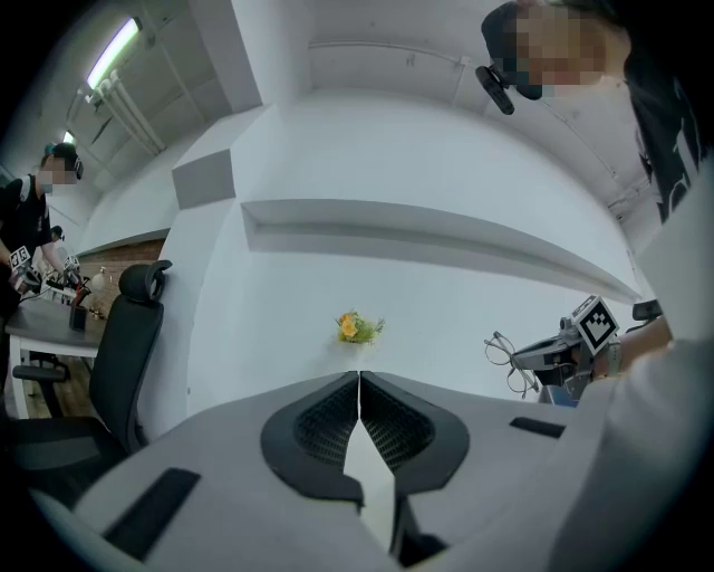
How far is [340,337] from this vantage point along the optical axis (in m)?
0.488

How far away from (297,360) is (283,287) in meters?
0.291

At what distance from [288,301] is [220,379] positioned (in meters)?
0.427

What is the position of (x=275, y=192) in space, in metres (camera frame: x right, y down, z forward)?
(-0.338, -0.382, 0.597)

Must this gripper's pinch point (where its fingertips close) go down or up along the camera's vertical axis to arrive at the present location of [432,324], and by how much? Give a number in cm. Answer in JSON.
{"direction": "down", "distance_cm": 9.8}

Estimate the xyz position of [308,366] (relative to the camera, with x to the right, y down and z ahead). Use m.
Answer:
(-0.180, 0.297, 0.569)

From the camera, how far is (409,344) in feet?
1.961

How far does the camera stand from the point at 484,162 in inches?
27.41

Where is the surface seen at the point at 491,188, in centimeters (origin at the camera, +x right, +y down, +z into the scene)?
(66.0, -48.4, 63.3)

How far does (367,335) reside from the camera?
1.559 ft

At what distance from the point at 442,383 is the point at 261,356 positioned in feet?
2.309

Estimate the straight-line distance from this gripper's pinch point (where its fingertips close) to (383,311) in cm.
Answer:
53.2

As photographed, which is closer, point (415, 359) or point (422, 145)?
point (415, 359)

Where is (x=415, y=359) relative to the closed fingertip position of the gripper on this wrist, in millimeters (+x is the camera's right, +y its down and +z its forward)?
(208, 220, 472)

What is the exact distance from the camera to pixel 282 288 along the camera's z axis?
653mm

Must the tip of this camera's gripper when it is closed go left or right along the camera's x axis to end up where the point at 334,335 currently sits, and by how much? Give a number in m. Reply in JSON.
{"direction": "left", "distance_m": 0.095}

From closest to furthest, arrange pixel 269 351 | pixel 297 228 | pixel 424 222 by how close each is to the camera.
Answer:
pixel 269 351 < pixel 424 222 < pixel 297 228

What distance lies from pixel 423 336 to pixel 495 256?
0.581 meters

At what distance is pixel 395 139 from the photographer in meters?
0.711

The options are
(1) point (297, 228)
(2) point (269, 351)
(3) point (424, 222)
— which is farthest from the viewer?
(1) point (297, 228)

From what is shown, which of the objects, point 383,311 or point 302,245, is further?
point 302,245

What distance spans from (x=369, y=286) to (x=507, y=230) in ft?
2.256

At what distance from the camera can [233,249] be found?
0.594 meters

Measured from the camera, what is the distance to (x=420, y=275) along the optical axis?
0.676 metres

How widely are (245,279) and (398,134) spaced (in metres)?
1.081

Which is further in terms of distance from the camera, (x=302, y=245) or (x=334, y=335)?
(x=302, y=245)

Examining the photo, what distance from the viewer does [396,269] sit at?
0.681 meters
